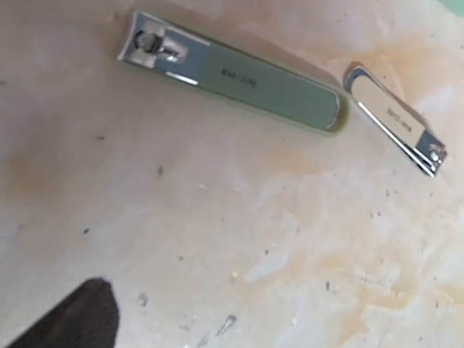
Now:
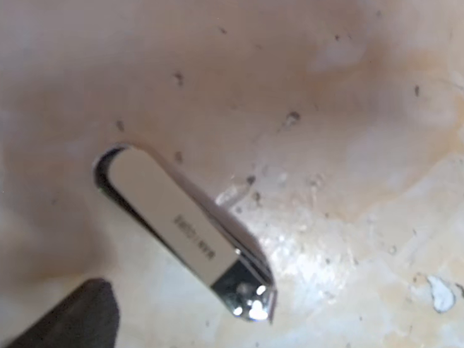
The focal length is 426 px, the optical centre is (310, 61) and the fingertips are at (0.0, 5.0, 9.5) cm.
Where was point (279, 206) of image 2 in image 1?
out of view
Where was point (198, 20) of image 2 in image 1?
[162, 252]
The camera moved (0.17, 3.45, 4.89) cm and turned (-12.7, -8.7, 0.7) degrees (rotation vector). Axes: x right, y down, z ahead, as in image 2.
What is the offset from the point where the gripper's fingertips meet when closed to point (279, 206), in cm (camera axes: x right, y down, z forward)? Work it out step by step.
Same point in image 1: out of view, so can't triangulate
Depth ≈ 11.6 cm
Right of the camera ≈ -0.9 cm
Down from the camera ≈ 3.7 cm
Offset = (right, down, depth) - fingertips = (-0.9, 3.7, 11.6) - (0.0, 5.0, 9.5) = (-0.9, -1.3, 2.1) cm
Would closing now pinch that exact spot? no
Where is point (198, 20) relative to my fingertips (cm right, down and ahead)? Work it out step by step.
Same point in image 1: (162, 252)
Lens distortion: small, but non-square pixels can throw off triangulation
Depth ≈ 10.0 cm
Right of the camera = (x - centre x) · depth / focal length = (198 - 310) · 10.0 / 426 = -2.6 cm
Down from the camera = (y - centre y) · depth / focal length = (20 - 61) · 10.0 / 426 = -1.0 cm
Offset = (right, down, depth) - fingertips = (-2.6, -1.0, 10.0) - (0.0, 5.0, 9.5) = (-2.6, -6.0, 0.5) cm
Would closing now pinch that exact spot? no
